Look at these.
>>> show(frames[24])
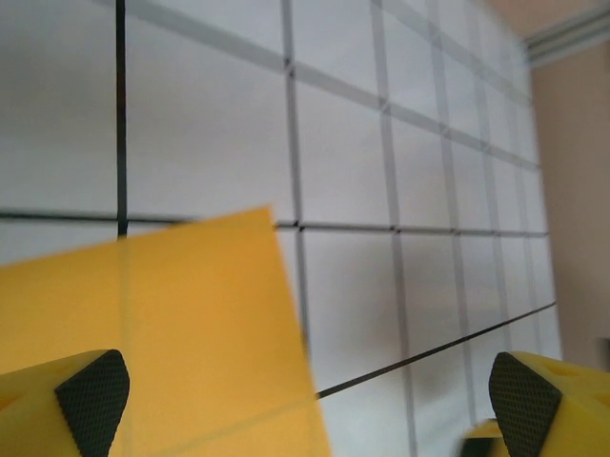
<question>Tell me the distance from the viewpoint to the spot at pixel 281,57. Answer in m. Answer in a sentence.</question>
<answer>The photo places the spot at pixel 281,57 at a depth of 0.231 m.</answer>
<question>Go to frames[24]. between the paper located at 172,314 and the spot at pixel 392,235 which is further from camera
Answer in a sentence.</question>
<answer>For the paper located at 172,314 versus the spot at pixel 392,235, the deeper object is the spot at pixel 392,235.</answer>
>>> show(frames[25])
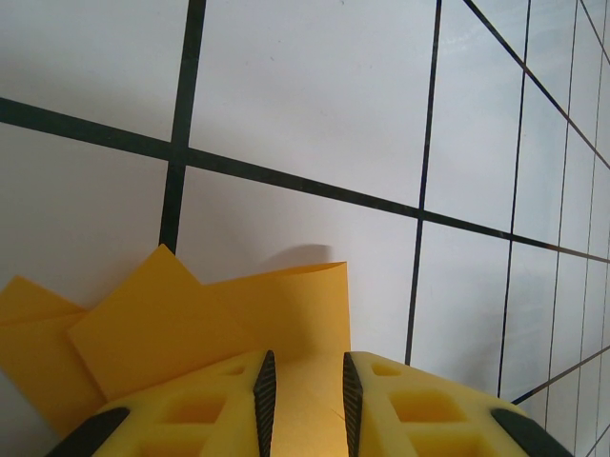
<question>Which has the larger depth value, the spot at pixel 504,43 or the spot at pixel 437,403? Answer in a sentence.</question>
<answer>Comparing the spot at pixel 504,43 with the spot at pixel 437,403, the object at greater depth is the spot at pixel 504,43.</answer>
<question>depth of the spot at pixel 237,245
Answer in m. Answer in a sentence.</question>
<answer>The spot at pixel 237,245 lies at roughly 0.092 m from the camera.</answer>
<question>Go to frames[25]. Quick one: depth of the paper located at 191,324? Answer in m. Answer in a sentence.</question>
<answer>The distance between the lens and the paper located at 191,324 is 0.082 m.</answer>
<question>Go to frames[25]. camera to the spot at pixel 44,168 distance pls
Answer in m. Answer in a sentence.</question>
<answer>The spot at pixel 44,168 sits 0.065 m from the camera.</answer>
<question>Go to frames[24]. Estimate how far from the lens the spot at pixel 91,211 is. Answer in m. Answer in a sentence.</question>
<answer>The spot at pixel 91,211 has a depth from the camera of 0.151 m.</answer>
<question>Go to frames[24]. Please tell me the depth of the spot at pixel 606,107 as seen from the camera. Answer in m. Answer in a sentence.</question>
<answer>From the lens, the spot at pixel 606,107 is about 0.570 m away.</answer>
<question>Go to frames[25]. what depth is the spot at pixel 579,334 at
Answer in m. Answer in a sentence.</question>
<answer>From the lens, the spot at pixel 579,334 is about 0.341 m away.</answer>
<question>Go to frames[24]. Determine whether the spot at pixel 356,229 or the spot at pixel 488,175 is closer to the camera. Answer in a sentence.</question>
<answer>The spot at pixel 356,229 and the spot at pixel 488,175 differ in depth, and the closer of them is the spot at pixel 356,229.</answer>
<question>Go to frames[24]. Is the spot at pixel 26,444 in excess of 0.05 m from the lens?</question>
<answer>Yes</answer>
